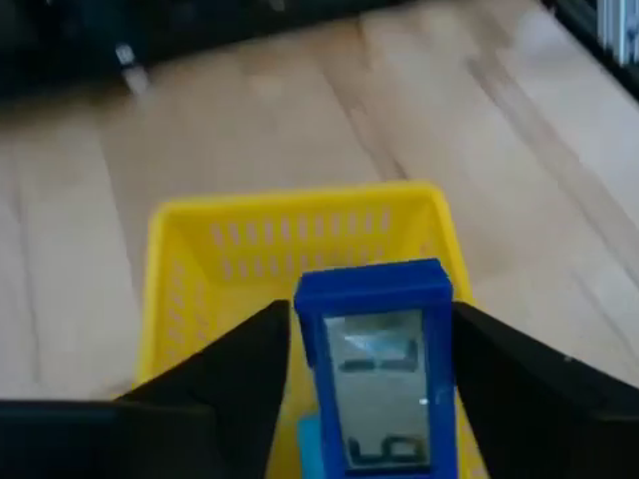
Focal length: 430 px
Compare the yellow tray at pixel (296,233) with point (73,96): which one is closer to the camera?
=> It's the yellow tray at pixel (296,233).
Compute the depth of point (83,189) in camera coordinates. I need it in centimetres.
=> The depth is 23.8 cm.
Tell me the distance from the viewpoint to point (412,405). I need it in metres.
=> Point (412,405) sits about 0.098 m away.
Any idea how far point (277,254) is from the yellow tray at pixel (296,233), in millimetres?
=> ~18 mm
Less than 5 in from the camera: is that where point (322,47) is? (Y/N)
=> N
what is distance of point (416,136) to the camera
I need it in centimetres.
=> Estimated at 26.0 cm.
